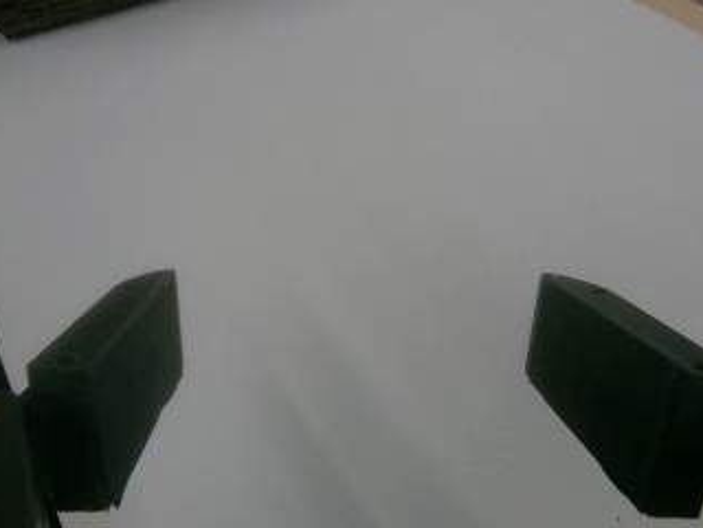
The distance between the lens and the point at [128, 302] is 3 inches.
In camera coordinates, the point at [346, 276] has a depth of 9 inches.
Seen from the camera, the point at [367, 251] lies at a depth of 9 inches.
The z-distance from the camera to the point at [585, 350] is 3 inches.
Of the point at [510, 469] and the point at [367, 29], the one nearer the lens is the point at [510, 469].
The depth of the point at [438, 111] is 12 inches.
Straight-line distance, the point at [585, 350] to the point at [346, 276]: 6 inches.
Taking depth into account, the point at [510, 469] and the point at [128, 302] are 6 inches apart.
